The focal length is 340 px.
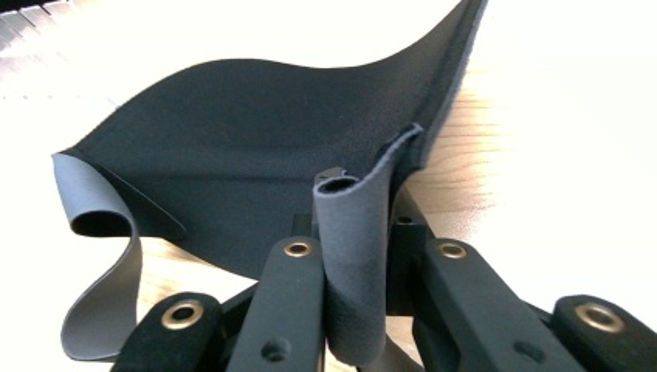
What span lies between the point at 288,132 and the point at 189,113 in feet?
0.21

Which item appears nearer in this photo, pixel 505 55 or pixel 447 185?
pixel 447 185

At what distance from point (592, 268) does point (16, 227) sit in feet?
1.04

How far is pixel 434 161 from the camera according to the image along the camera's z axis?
5.77 inches

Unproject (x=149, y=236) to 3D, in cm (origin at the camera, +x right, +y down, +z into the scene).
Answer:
(-8.9, 2.6, 16.9)

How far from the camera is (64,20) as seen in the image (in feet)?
0.87

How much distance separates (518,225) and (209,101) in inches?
6.84

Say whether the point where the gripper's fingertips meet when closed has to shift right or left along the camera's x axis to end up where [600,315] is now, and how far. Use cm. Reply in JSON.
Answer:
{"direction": "right", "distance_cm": 3.8}

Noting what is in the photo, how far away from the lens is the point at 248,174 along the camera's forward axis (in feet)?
0.58

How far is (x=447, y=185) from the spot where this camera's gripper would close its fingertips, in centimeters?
5.0

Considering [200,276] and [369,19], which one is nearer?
[200,276]

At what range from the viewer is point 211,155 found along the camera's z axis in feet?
0.61

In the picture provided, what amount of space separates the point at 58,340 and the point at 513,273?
0.20 m

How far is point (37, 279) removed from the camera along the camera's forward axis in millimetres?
188

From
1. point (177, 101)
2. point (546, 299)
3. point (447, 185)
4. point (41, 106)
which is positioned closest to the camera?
point (546, 299)

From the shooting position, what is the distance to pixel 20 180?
0.837 ft

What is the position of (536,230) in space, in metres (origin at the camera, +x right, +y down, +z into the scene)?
(0.075, 0.016, 0.117)

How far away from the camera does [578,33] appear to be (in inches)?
6.34

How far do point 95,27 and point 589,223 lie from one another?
345mm

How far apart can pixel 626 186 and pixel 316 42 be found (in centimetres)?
18.6

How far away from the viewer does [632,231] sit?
4.24 inches

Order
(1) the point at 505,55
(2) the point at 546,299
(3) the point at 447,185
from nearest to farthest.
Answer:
(2) the point at 546,299 < (3) the point at 447,185 < (1) the point at 505,55

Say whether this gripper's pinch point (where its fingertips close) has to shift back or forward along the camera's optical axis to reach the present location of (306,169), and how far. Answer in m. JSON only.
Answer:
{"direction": "forward", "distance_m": 0.060}

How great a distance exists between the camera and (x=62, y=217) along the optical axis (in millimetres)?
214

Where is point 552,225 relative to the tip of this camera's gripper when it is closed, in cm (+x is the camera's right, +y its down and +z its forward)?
(7.1, 1.0, 0.6)

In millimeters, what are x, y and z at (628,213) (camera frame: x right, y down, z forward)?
(102, 9, 111)

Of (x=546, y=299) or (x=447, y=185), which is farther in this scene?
(x=447, y=185)
